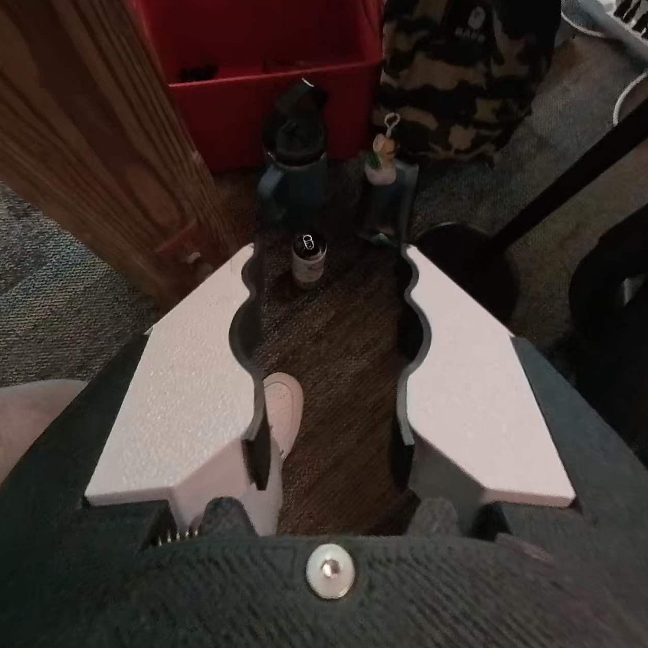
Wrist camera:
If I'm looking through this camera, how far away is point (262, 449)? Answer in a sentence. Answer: The camera is separated from point (262, 449) by 7.9 centimetres.
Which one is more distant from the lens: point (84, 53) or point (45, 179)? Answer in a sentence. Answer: Out of point (84, 53) and point (45, 179), the one further from the camera is point (45, 179).
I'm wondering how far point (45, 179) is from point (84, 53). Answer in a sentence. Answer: The straight-line distance between point (84, 53) and point (45, 179) is 12.8 centimetres.
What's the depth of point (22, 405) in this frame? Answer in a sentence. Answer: Along the camera's viewing axis, point (22, 405) is 27.9 centimetres out.
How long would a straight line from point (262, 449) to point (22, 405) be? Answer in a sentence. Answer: The estimated distance from point (22, 405) to point (262, 449) is 27.4 centimetres.
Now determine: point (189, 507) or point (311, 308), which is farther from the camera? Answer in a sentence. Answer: Of point (189, 507) and point (311, 308), the one with the larger depth is point (311, 308).
